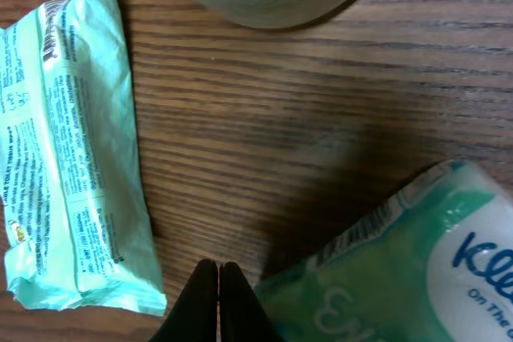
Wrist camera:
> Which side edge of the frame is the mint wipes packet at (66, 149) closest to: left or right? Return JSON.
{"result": "left"}
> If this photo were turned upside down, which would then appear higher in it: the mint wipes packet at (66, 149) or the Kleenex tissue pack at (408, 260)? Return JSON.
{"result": "the Kleenex tissue pack"}
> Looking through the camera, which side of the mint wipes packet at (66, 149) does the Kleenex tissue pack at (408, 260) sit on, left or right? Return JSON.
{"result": "right"}
